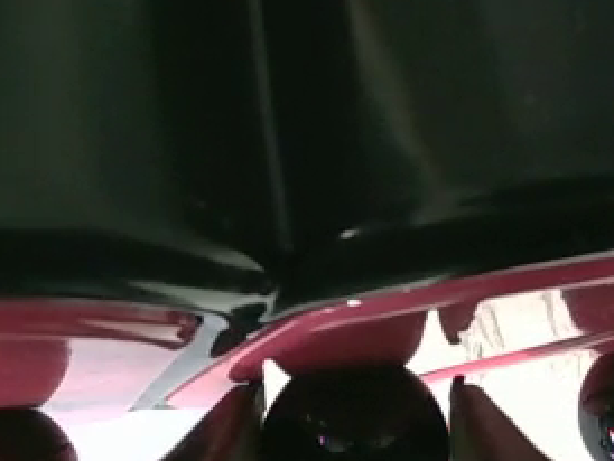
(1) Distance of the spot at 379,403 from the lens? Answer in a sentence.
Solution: It's about 135 millimeters away.
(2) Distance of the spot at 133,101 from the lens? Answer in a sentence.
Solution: It's about 53 millimeters away.
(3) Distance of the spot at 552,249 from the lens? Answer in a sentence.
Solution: It's about 58 millimeters away.
